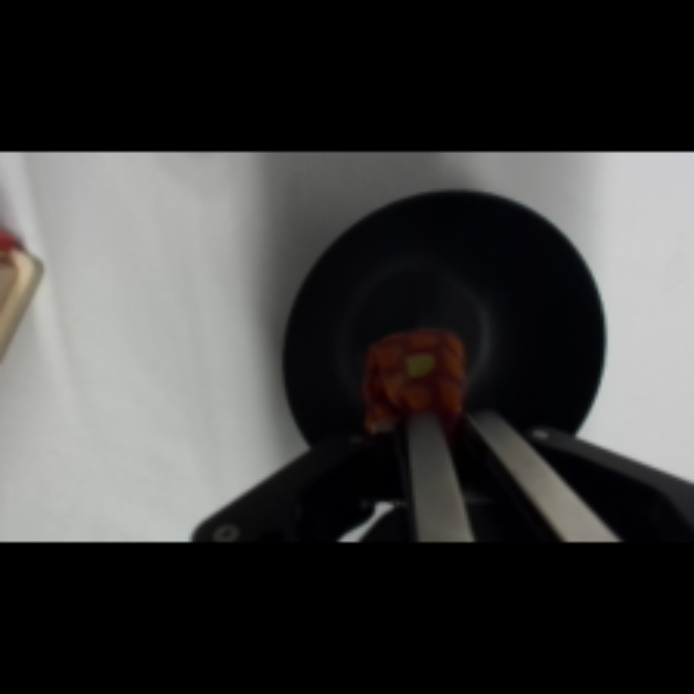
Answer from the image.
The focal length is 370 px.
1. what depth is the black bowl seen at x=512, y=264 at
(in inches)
8.7 in
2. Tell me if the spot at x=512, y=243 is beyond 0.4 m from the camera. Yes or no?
no
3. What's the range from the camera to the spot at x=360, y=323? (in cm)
24.6 cm
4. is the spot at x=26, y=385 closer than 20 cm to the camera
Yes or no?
no
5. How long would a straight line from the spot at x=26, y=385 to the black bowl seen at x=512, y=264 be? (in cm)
31.7 cm
